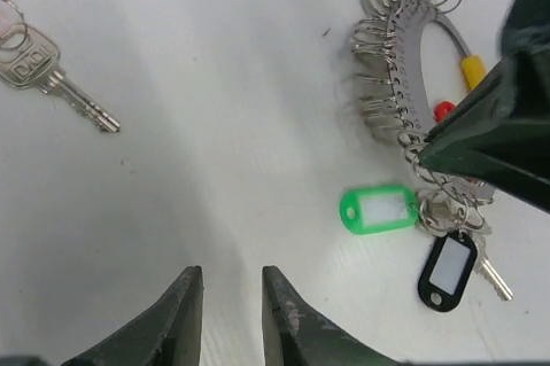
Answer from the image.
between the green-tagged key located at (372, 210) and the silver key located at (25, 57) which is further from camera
The green-tagged key

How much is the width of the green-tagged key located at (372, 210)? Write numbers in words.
Two centimetres

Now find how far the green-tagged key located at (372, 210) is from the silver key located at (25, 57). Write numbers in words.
Sixteen centimetres

